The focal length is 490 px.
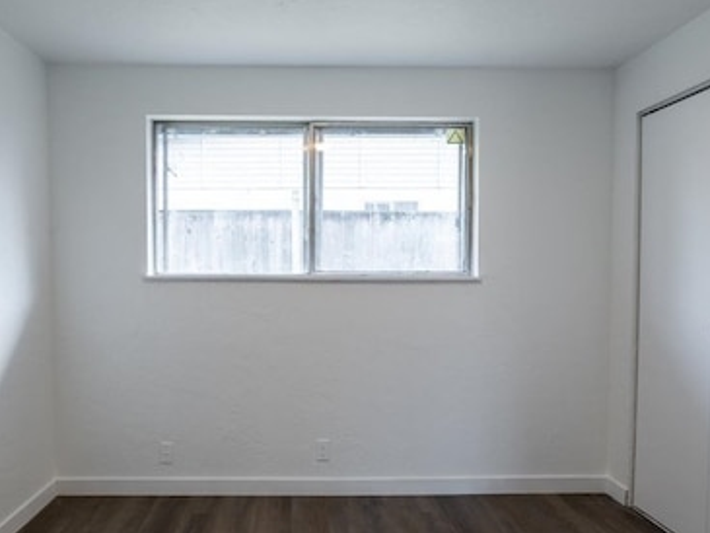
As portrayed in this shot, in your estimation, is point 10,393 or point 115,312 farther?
point 115,312

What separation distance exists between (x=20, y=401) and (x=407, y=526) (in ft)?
6.73

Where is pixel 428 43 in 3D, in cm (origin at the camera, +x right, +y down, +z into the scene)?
(35, -111, 256)

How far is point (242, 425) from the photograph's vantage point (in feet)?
8.99

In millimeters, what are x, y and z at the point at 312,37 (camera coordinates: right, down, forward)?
(-224, -1114, 2448)

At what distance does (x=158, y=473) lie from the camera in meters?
2.69

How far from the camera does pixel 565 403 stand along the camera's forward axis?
9.70 feet

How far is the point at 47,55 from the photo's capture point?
255cm

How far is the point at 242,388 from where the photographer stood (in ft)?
9.00

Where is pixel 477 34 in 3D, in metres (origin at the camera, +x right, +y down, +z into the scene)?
(0.57, -1.11, 2.48)

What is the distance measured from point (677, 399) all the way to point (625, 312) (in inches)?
20.9

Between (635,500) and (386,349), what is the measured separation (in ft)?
5.10

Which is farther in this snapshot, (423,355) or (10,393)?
(423,355)

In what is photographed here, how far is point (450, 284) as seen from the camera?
9.48 feet

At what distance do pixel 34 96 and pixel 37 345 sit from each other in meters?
1.33

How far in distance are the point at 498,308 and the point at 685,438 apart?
3.39 ft

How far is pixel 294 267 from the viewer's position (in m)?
2.94

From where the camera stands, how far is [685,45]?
249 centimetres

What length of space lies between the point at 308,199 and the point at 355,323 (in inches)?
30.9

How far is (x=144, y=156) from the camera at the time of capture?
8.90 ft

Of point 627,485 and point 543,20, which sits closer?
point 543,20
